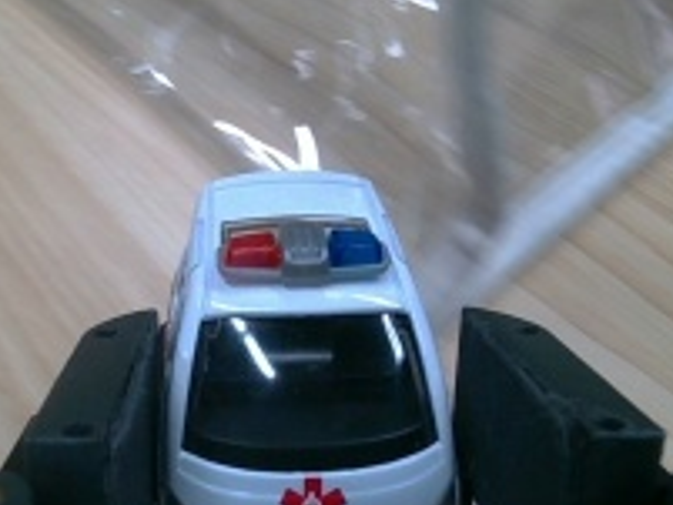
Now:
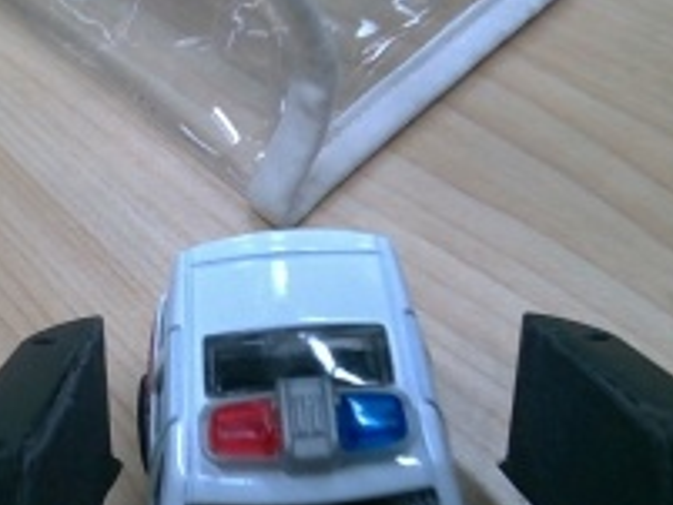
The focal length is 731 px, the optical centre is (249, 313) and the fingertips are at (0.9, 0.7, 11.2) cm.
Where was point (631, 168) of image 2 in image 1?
out of view
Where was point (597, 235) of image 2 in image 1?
out of view
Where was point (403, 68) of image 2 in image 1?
[536, 201]
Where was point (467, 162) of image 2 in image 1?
[587, 301]
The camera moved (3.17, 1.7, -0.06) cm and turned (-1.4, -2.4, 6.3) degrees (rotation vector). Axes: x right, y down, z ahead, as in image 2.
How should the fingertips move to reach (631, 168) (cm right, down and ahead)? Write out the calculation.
In image 1: out of view, so can't triangulate
Estimated depth ≈ 14.9 cm
Right of the camera = (x - centre x) × depth / focal length = (631 - 249) × 14.9 / 731 = 7.8 cm
Down from the camera = (y - centre y) × depth / focal length = (168 - 313) × 14.9 / 731 = -3.0 cm
Offset = (right, down, depth) - fingertips = (7.8, -3.0, 14.9) - (0.9, 0.7, 11.2) = (6.9, -3.7, 3.7) cm
If I closed now, would that point be between the fingertips? no
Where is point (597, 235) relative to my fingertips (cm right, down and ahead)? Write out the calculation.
In image 1: out of view, so can't triangulate
Estimated depth ≈ 13.9 cm
Right of the camera = (x - centre x) × depth / focal length = (597 - 249) × 13.9 / 731 = 6.6 cm
Down from the camera = (y - centre y) × depth / focal length = (235 - 313) × 13.9 / 731 = -1.5 cm
Offset = (right, down, depth) - fingertips = (6.6, -1.5, 13.9) - (0.9, 0.7, 11.2) = (5.7, -2.2, 2.7) cm
If I closed now, would that point be between the fingertips? no
